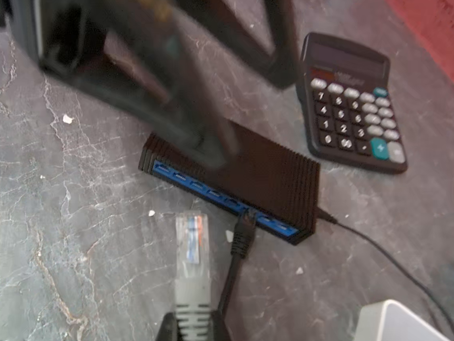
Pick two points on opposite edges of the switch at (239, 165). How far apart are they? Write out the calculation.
Real span ~ 7.0 cm
Endpoints: (219, 207), (256, 132)
Span in pixels = sqrt((256 - 219)**2 + (207 - 132)**2) = 84 px
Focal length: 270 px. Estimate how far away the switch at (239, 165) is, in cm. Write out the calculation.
Distance from the camera = focal length * real span / span in pixels = 270 * 7.0 / 84 = 22.5 cm
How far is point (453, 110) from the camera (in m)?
0.402
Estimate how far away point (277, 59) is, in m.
0.115
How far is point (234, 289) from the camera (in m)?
0.190
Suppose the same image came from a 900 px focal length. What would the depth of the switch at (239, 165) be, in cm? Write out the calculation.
Distance from the camera = focal length * real span / span in pixels = 900 * 7.0 / 84 = 75.0 cm
